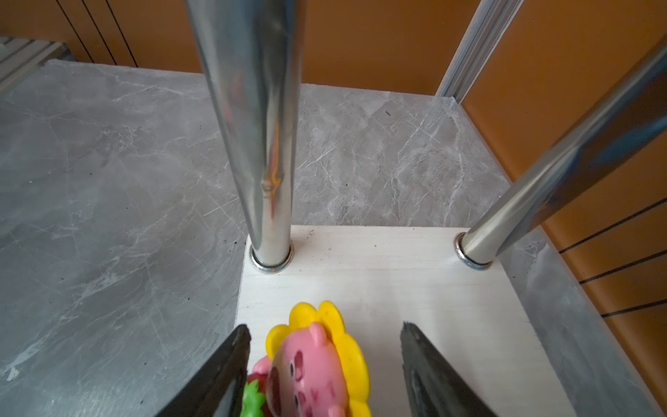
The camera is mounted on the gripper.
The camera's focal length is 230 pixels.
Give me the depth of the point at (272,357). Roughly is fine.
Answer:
0.11m
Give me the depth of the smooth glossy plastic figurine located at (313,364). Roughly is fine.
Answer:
0.09m
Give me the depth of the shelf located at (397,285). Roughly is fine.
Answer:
0.17m
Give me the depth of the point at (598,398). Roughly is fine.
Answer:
0.20m
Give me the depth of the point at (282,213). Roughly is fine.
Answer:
0.12m
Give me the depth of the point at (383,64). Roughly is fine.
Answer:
0.46m
